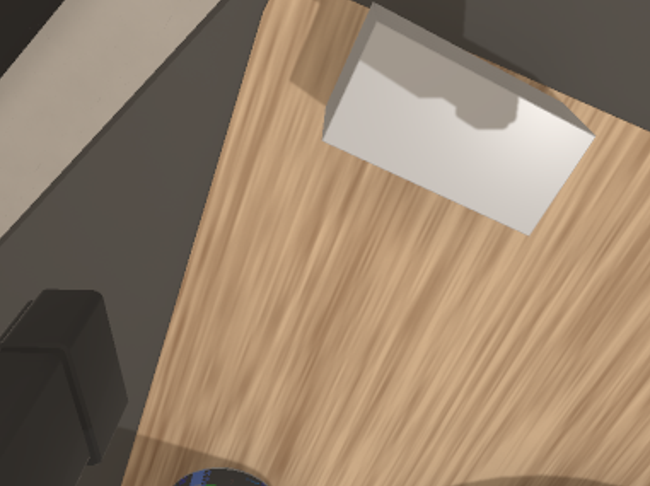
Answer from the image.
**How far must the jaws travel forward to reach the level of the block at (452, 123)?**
9.7 centimetres

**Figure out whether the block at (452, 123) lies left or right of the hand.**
right

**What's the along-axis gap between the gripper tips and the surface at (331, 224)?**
13.1 centimetres

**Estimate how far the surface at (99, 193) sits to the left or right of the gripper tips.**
left 10.8 centimetres

